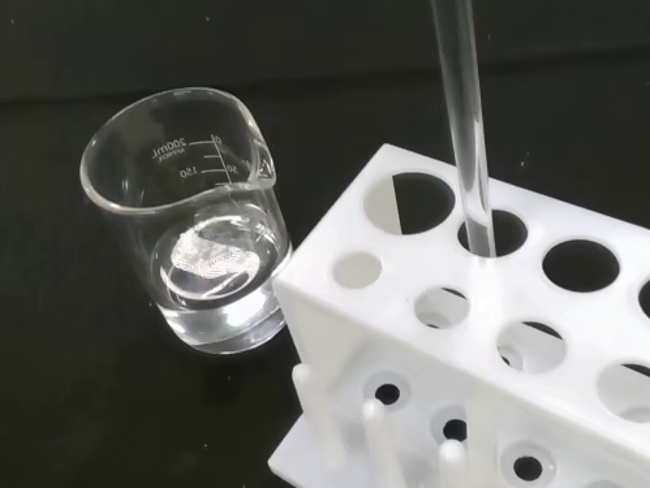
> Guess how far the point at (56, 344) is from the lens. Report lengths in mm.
370 mm
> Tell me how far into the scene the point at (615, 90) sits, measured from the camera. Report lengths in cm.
41.4 cm
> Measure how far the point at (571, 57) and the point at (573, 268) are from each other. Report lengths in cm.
20.3 cm
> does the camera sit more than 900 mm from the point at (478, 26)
no
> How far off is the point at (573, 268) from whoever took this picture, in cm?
27.2 cm
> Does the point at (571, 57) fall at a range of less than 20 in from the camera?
yes
